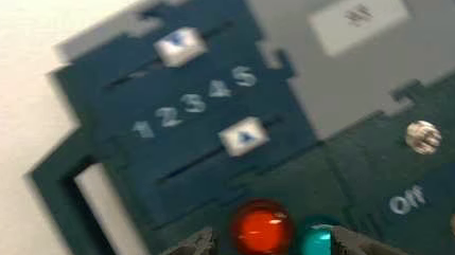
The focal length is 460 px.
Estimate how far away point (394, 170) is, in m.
0.241
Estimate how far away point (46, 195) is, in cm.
23.7
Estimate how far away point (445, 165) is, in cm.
24.2
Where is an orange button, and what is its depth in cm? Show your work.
Location: (263, 225)
Edges: (236, 241), (288, 218)
Size in the image = sqrt((288 - 236)^2 + (241 - 218)^2) = 57 px
Real size ≈ 2.9 cm
Distance from the camera = focal length * real size / size in the image = 460 * 2.9 / 57 = 23.4 cm
